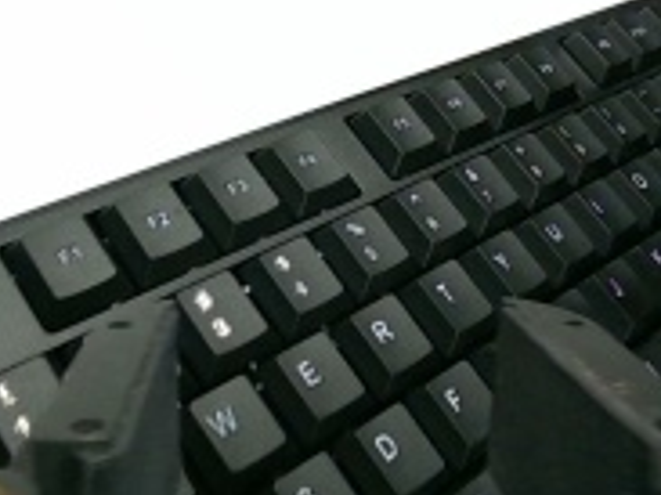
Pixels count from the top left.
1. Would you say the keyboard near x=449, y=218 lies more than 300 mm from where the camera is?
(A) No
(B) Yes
(A) No
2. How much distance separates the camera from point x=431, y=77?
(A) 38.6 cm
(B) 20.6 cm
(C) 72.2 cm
(B) 20.6 cm
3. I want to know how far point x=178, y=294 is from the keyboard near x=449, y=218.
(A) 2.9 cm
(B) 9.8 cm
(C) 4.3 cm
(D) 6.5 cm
(D) 6.5 cm
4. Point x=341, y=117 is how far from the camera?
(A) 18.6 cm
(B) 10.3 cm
(A) 18.6 cm
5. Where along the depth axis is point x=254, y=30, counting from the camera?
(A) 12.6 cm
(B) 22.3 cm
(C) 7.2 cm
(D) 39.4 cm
(B) 22.3 cm
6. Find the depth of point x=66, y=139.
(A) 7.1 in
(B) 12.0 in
(A) 7.1 in
